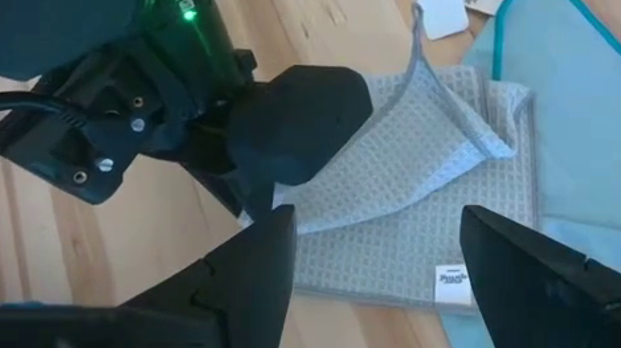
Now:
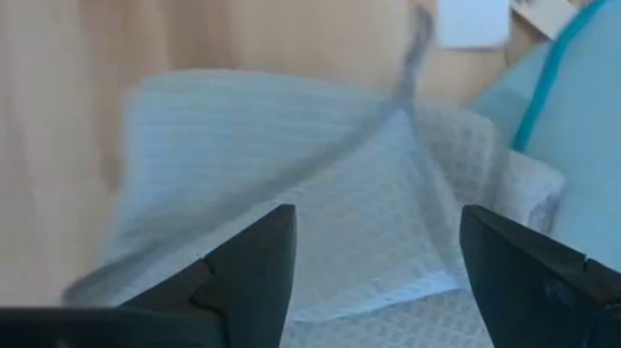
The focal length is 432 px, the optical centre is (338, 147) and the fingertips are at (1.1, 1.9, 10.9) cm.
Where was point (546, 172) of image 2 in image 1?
[515, 86]
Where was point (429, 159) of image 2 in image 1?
[445, 85]
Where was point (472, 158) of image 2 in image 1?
[465, 85]
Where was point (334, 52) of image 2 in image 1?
[368, 59]
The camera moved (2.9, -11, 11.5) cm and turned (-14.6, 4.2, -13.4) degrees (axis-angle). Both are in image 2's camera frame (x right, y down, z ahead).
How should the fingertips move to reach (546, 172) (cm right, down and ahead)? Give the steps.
Match in image 1: (515, 86)
Lens distortion: small
With the camera's turn undone = (515, 86) rotated by (14.6, -4.2, 13.4) degrees = (511, 13)
Parallax in y = 13 - 172 = -159 px
Pixels from centre = 13 - 147 = -134 px
Depth = (focal length × move down - pixels from centre × move ahead) / parallax = (432 × (-11) - (-134) × 11.5) / (-159) = (-4752 - (-1541)) / (-159) = -3211 / (-159) = 20.2 cm
Right of the camera = (x - centre x) × depth / focal length = (546 - 338) × 20.2 / 432 = 9.7 cm
Down from the camera = (y - centre y) × depth / focal length = (172 - 147) × 20.2 / 432 = 1.2 cm
From the fingertips = (right, down, depth) - fingertips = (9.7, 1.2, 20.2) - (1.1, 1.9, 10.9) = (8.6, -0.7, 9.3) cm
Would the fingertips close on that exact spot? no
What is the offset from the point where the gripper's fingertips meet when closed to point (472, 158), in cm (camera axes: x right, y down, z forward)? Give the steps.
Match in image 1: (465, 85)
Lens distortion: small
With the camera's turn undone = (465, 85) rotated by (14.6, -4.2, 13.4) degrees = (463, -1)
Parallax in y = -1 - 158 = -159 px
Pixels from centre = -1 - 147 = -148 px
Depth = (focal length × move down - pixels from centre × move ahead) / parallax = (432 × (-11) - (-148) × 11.5) / (-159) = (-4752 - (-1702)) / (-159) = -3050 / (-159) = 19.2 cm
Right of the camera = (x - centre x) × depth / focal length = (472 - 338) × 19.2 / 432 = 6.0 cm
Down from the camera = (y - centre y) × depth / focal length = (158 - 147) × 19.2 / 432 = 0.5 cm
From the fingertips = (right, down, depth) - fingertips = (6.0, 0.5, 19.2) - (1.1, 1.9, 10.9) = (4.9, -1.4, 8.3) cm
Would the fingertips close on that exact spot? no
